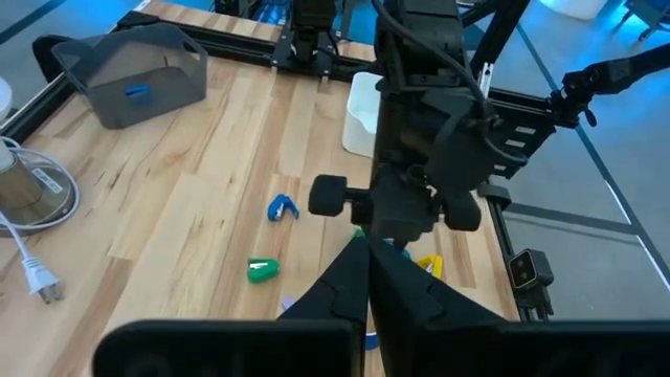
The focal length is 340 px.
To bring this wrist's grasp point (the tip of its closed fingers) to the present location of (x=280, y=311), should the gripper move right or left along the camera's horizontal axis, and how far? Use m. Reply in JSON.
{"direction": "left", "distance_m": 0.078}

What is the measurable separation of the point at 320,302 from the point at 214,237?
1.363 ft

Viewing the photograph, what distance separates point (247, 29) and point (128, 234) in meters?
0.573

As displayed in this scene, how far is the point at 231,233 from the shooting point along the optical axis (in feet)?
1.494

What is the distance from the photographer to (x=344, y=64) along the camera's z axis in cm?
74.5

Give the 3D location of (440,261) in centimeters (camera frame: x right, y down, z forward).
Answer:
(14.2, 9.6, 46.7)

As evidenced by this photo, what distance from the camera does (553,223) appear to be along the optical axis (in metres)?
1.766

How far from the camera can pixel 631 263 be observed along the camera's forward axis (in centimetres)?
169.2

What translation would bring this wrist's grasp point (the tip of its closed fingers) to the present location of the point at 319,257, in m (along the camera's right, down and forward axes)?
(-0.033, 0.069, 0.347)

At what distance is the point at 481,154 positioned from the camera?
10.69 inches

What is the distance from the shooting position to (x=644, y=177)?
2.194 meters

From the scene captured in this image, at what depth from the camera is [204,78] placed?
0.593m

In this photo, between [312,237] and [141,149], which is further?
[141,149]

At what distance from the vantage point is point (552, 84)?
2704 mm

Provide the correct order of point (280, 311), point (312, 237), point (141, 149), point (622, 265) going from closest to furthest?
1. point (280, 311)
2. point (312, 237)
3. point (141, 149)
4. point (622, 265)

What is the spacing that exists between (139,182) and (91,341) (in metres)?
0.215

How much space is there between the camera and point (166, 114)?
573 mm

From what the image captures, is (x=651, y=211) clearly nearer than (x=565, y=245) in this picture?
No

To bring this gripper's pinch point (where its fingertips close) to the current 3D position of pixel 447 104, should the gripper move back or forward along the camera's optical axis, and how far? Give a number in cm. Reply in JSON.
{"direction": "forward", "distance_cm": 15.9}

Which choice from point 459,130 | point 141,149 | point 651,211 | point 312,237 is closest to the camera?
point 459,130

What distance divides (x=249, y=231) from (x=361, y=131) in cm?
23.7

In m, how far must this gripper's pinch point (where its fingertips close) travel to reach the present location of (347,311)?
0.050

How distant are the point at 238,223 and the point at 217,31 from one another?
1.628 ft

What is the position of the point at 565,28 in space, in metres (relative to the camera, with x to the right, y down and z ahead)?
(2.470, -1.760, 3.619)

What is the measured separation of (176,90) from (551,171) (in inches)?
85.18

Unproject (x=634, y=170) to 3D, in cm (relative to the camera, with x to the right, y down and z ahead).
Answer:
(198.0, -14.3, 222.7)

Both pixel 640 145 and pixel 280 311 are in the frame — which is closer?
pixel 280 311
